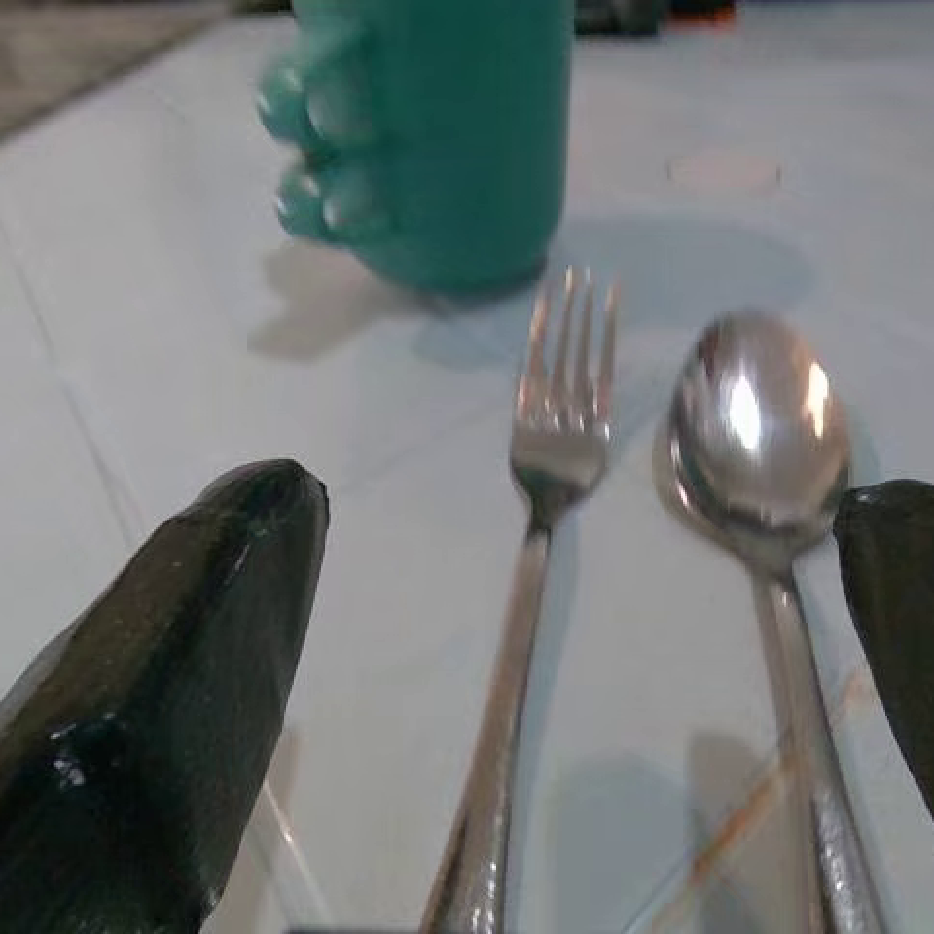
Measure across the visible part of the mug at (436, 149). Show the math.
True size ≈ 7.8 cm
Edge pixels: (294, 149), (565, 149)
Apparent size = 565 − 294 = 271 px
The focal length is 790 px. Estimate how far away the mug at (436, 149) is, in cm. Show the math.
Distance from the camera = focal length × true size / apparent size = 790 × 7.8 / 271 = 22.7 cm
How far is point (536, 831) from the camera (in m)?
0.123
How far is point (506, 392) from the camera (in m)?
0.211
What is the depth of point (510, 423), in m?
0.201
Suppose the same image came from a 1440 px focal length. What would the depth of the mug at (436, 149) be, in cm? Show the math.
Distance from the camera = focal length × true size / apparent size = 1440 × 7.8 / 271 = 41.4 cm
